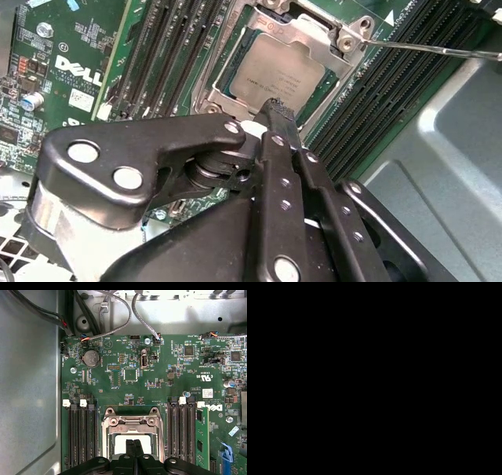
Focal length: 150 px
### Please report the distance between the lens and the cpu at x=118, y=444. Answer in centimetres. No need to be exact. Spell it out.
Eighteen centimetres

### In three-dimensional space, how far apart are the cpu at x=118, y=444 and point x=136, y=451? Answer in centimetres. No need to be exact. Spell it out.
Seven centimetres

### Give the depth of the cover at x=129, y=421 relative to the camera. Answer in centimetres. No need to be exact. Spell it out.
Nineteen centimetres

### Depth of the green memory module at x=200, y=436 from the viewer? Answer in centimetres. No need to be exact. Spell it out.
Seventeen centimetres

